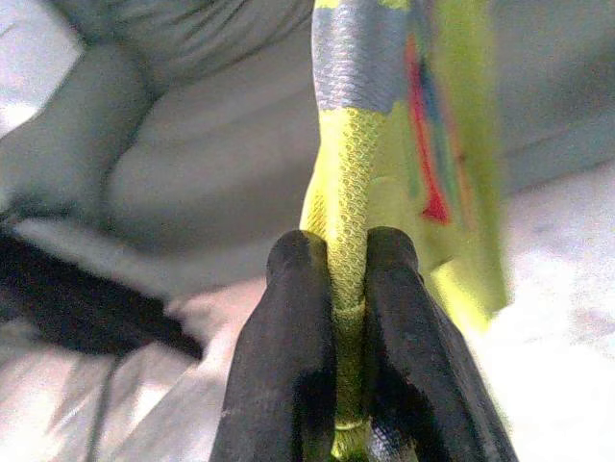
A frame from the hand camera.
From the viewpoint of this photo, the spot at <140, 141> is 84.1 centimetres away.
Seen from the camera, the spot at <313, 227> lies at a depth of 8.2 centimetres.
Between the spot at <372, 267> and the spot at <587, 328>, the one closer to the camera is the spot at <372, 267>.
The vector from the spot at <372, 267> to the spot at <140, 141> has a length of 88.0 centimetres.
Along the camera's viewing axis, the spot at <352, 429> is 7.3 centimetres out.
